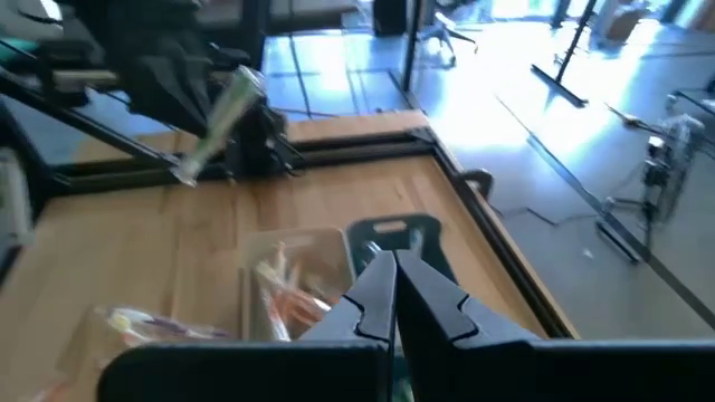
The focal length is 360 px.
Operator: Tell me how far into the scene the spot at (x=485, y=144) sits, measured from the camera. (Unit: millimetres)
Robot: 2385 millimetres
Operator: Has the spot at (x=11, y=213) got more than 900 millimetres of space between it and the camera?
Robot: Nope
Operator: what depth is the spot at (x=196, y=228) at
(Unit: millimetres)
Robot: 599 millimetres
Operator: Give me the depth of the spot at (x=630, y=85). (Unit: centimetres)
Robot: 314.0 centimetres
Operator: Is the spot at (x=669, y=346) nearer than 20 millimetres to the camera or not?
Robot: Nope
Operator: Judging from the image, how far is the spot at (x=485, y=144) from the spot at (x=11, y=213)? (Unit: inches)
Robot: 90.7 inches
